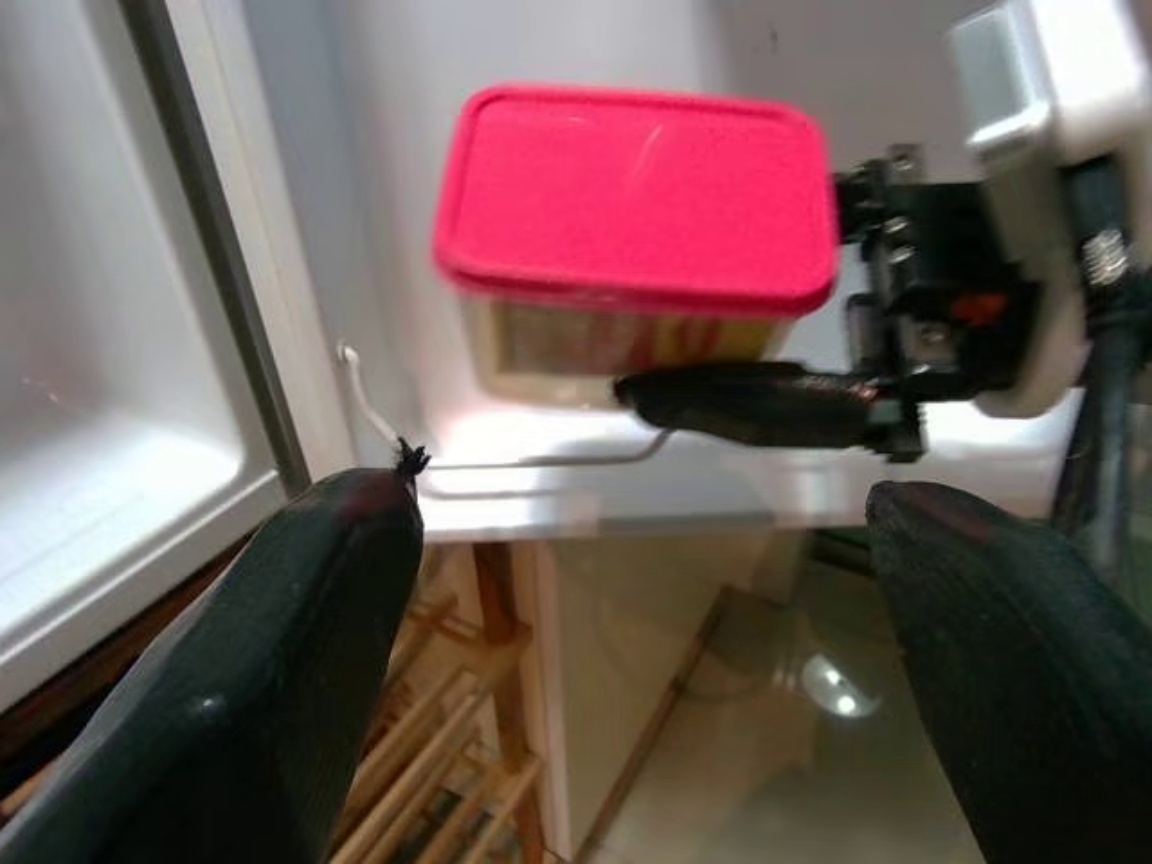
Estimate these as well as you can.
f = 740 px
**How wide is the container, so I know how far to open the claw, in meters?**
0.093 m

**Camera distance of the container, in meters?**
0.172 m

